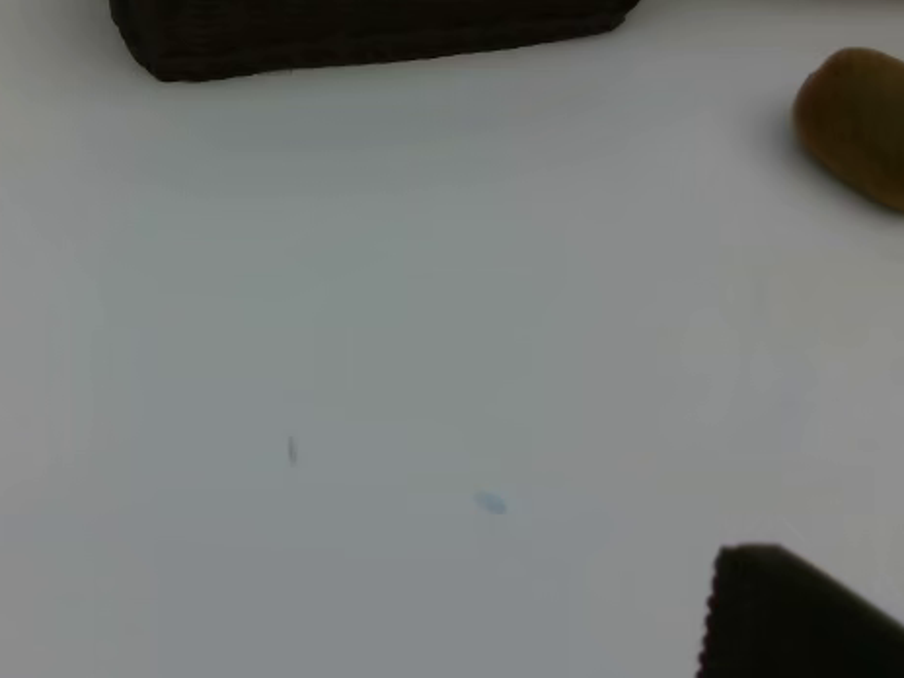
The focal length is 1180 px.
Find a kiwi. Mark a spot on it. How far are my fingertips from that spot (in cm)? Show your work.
Where the fingertips would meet: pixel (325, 591), depth: about 12.4 cm
Kiwi: pixel (858, 123), depth: about 49.8 cm
Ahead = object depth - fingertip depth = 49.8 - 12.4 = 37.4 cm
Right of the fingertips: about 23.2 cm
Down from the fingertips: about -10.5 cm
Distance = sqrt(ahead^2 + right^2 + down^2) = sqrt(37.4^2 + 23.2^2 + (-10.5)^2) = 45.2 cm
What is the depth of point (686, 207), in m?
0.51
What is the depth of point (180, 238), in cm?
48.8
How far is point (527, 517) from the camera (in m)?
0.41
